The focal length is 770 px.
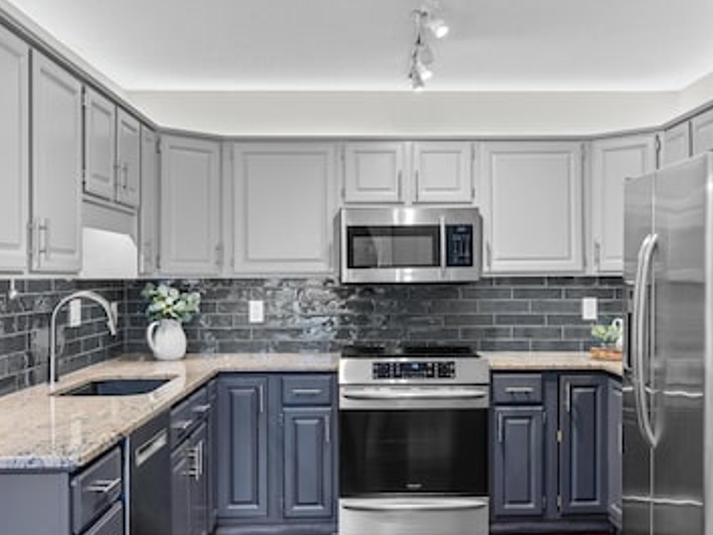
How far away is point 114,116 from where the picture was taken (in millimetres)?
3568

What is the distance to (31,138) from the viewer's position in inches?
103

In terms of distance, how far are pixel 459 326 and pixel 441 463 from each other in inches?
39.6

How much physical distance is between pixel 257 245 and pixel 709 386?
2.74 metres

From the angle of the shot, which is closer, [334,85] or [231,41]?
[231,41]

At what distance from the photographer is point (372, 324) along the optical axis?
15.7ft

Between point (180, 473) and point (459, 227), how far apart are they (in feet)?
6.84

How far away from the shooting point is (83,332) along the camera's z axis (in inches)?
159

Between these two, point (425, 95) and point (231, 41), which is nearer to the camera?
point (231, 41)

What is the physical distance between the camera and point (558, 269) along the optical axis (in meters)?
4.47

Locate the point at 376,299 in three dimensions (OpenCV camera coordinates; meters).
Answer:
(0.13, 0.20, 4.80)

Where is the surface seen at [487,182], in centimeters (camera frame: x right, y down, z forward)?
(78, -50, 452)

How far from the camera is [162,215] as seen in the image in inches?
171

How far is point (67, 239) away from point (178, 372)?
1.18 meters

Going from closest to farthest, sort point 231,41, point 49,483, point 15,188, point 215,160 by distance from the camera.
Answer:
point 49,483 → point 15,188 → point 231,41 → point 215,160

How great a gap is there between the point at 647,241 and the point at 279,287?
2.48 meters

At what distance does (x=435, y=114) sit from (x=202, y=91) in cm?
145

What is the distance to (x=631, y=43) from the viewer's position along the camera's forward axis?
3821 millimetres

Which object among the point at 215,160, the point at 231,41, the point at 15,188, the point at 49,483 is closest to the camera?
the point at 49,483

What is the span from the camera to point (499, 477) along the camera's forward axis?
4.10m

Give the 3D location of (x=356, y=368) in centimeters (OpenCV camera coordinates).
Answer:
(0, 54, 409)

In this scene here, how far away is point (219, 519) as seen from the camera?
414 cm

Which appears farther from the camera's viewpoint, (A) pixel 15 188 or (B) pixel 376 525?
(B) pixel 376 525
